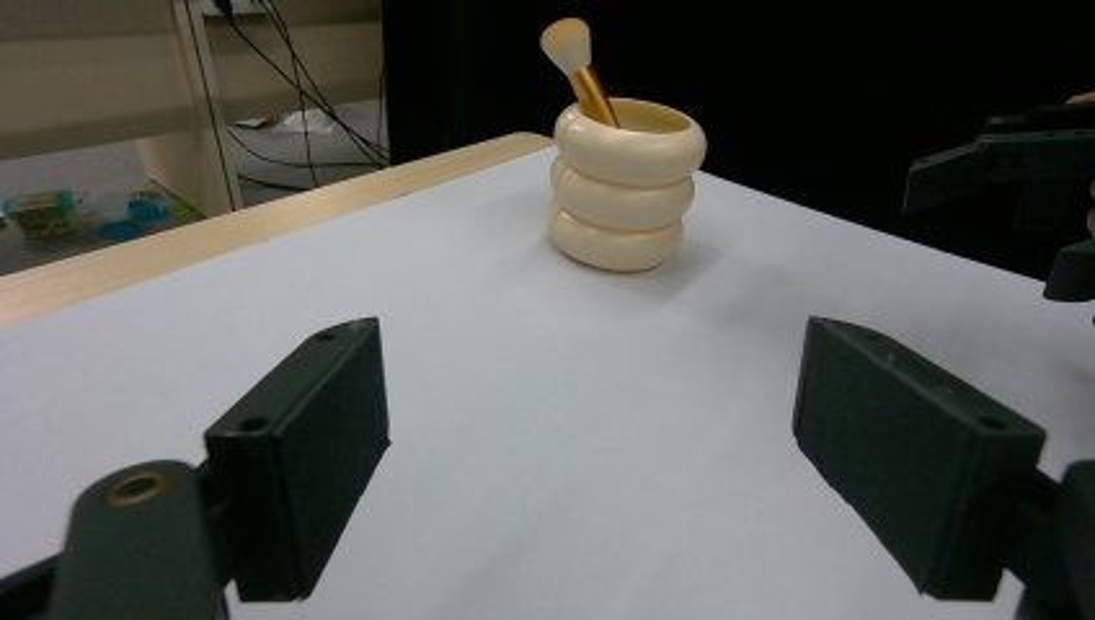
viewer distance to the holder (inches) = 14
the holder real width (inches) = 4
